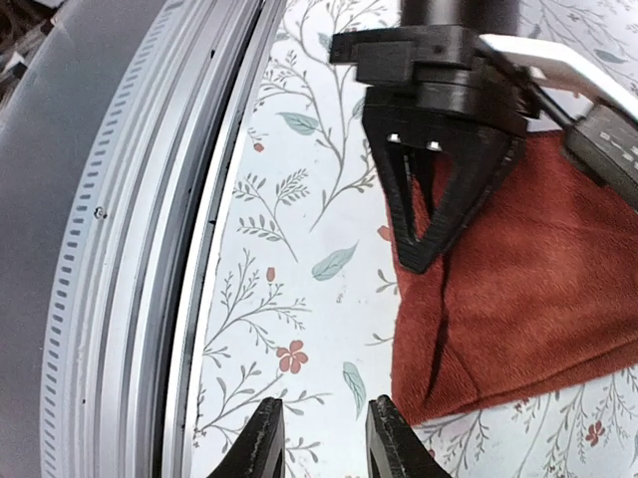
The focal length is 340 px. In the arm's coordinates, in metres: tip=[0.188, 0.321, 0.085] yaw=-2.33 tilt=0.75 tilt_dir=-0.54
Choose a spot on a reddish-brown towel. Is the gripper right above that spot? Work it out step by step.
Reddish-brown towel: at (532, 314)
Spot straight below the gripper: (354, 377)
Offset right in the picture: about 0.094 m
Offset up in the picture: about 0.026 m
Picture right, in the arm's axes = (cos(yaw), sin(yaw)) = (cos(-2.33), sin(-2.33)) = (-0.688, -0.725)
Picture up, in the arm's axes = (-sin(yaw), cos(yaw)) = (0.725, -0.688)
Move = offset right * picture right + offset up * picture up = 0.094 * (-0.688, -0.725) + 0.026 * (0.725, -0.688) = (-0.046, -0.086) m
New position = tip + move = (0.188, 0.321) + (-0.046, -0.086) = (0.142, 0.235) m
Length of the move = sqrt((-0.046)^2 + (-0.086)^2) = 0.098 m
Lined up (within 0.02 m)? 0.098 >= 0.02, so no
